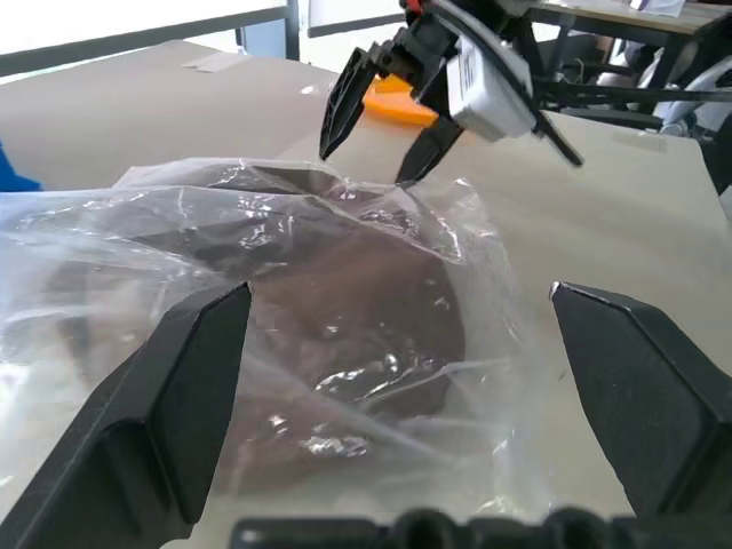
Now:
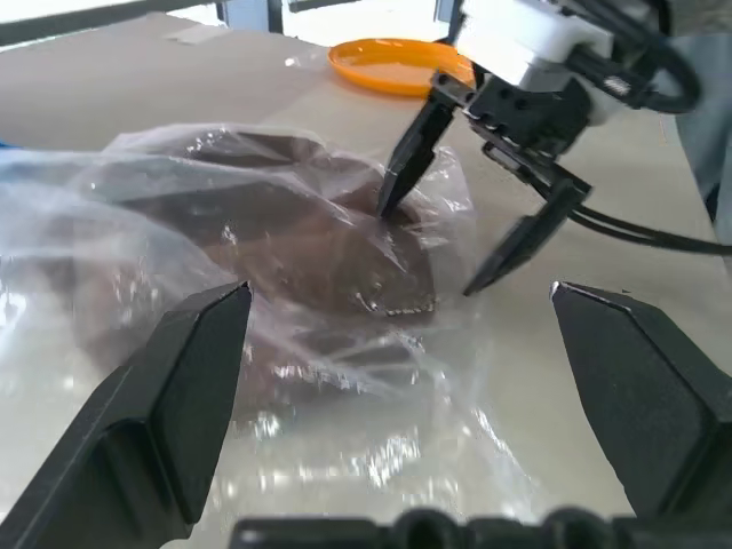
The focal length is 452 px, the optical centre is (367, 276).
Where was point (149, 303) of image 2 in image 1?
hidden
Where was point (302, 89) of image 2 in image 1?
[319, 119]
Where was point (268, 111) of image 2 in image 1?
[284, 143]
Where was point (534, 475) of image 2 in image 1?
out of view
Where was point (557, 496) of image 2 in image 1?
out of view
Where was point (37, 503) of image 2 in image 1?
on the gripper
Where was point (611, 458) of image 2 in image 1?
on the gripper
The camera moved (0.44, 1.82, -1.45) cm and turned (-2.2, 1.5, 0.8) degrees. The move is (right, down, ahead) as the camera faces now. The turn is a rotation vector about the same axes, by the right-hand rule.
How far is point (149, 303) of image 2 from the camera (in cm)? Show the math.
Same point in image 1: hidden, so can't triangulate
Depth by eye ~ 15.6 cm
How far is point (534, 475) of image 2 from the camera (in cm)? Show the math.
Same point in image 1: out of view, so can't triangulate
Depth by eye ~ 16.5 cm
